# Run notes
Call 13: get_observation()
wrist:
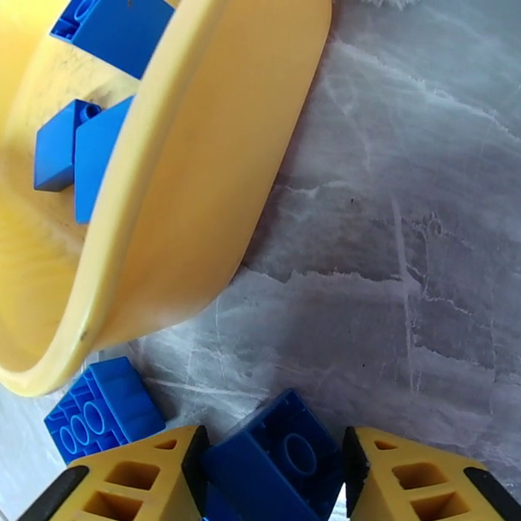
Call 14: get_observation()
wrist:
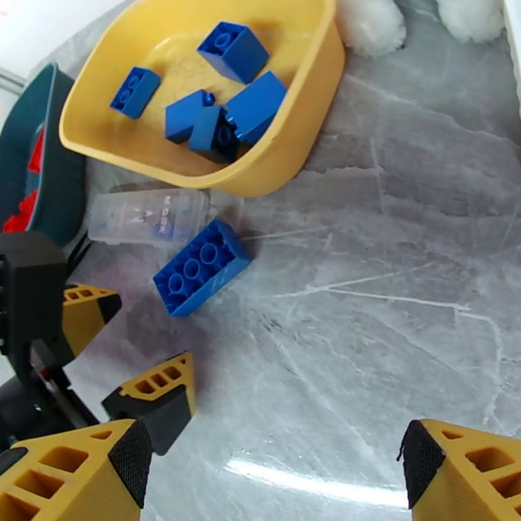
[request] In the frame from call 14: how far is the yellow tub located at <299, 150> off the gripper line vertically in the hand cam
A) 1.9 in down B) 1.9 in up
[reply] B)
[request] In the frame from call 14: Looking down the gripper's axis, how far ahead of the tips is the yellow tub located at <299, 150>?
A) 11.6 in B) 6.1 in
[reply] B)
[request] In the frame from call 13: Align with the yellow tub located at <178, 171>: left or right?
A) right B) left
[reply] B)
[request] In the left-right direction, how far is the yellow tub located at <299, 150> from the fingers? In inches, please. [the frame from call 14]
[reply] 0.5 in to the right
